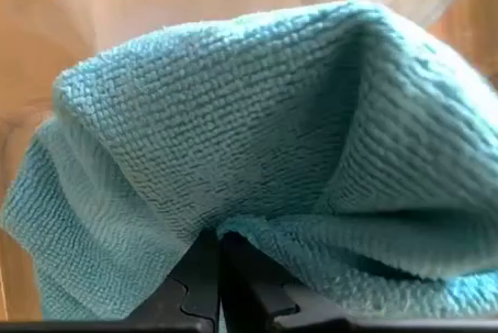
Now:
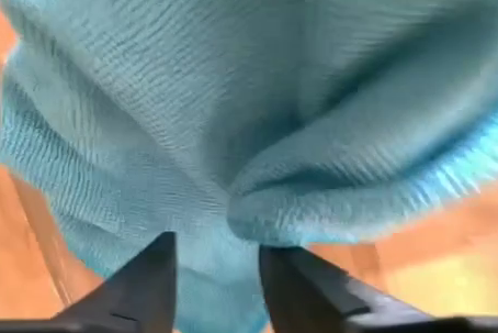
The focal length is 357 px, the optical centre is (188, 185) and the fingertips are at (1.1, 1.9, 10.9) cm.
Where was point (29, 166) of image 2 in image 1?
[30, 232]
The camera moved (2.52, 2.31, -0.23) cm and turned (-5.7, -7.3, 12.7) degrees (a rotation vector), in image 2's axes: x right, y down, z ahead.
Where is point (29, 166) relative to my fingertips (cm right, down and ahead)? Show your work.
Same point in image 1: (30, 232)
Lens distortion: small
Corrected for the turn = (30, 232) rotated by (5.7, 7.3, -12.7) degrees = (92, 222)
Shift in x = 92 - 29 = 63 px
Pixels from centre = 92 - 188 = -96 px
Depth = (focal length * move right - pixels from centre * move ahead) / shift = (357 * 2.52 - (-96) * (-0.23)) / 63 = (899.64 - 22.08) / 63 = 877.56 / 63 = 13.9 cm
Right of the camera = (x - centre x) * depth / focal length = (29 - 188) * 13.9 / 357 = -6.2 cm
Down from the camera = (y - centre y) * depth / focal length = (166 - 185) * 13.9 / 357 = -0.7 cm
Offset = (right, down, depth) - fingertips = (-6.2, -0.7, 13.9) - (1.1, 1.9, 10.9) = (-7.3, -2.6, 3.0) cm
If I closed now, would that point be between the fingertips? no
